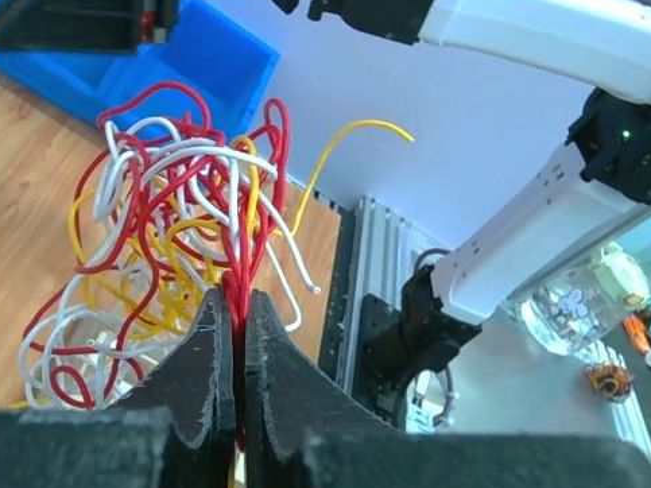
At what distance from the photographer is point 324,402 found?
0.080 metres

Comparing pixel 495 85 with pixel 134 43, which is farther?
pixel 495 85

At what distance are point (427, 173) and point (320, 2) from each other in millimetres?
576

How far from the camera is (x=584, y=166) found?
1.613ft

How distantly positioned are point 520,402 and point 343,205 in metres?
0.388

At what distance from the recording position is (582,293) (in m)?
0.960

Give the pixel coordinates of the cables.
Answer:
[182, 228]

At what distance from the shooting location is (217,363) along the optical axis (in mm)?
94

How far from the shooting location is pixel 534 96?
828mm

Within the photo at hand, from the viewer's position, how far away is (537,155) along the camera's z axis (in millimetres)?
884

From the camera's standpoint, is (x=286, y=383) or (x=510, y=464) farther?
(x=286, y=383)

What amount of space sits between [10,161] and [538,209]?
1.660 ft

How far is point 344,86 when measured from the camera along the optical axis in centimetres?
83.4

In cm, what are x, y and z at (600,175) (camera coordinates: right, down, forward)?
(21.1, -5.3, 48.4)

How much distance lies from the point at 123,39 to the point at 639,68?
1.099ft

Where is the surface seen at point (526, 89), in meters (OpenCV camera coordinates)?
(0.266, -0.208, 0.821)

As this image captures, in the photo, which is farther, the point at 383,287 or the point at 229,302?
the point at 383,287

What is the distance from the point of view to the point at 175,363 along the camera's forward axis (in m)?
0.092
